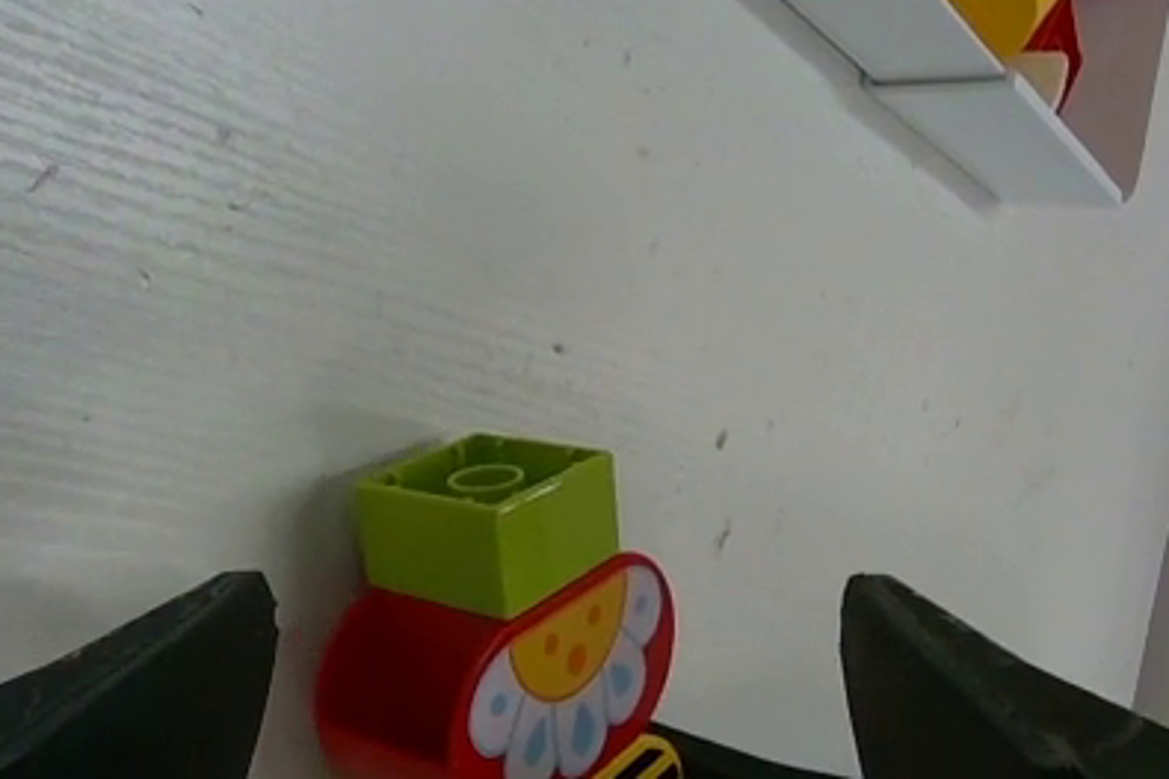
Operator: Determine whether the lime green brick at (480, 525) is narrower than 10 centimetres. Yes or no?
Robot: Yes.
